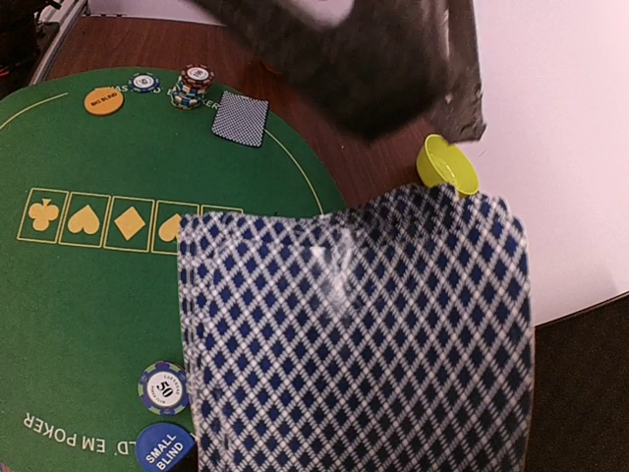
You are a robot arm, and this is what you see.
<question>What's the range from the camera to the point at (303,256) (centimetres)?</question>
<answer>6.8 centimetres.</answer>
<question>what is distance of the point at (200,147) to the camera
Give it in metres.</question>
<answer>0.348 metres.</answer>
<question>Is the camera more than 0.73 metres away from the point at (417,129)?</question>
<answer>Nope.</answer>
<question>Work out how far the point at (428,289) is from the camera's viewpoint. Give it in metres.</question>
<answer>0.059 metres.</answer>
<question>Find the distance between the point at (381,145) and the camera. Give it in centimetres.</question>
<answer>49.9 centimetres.</answer>
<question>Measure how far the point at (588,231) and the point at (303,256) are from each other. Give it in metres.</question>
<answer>0.543 metres.</answer>
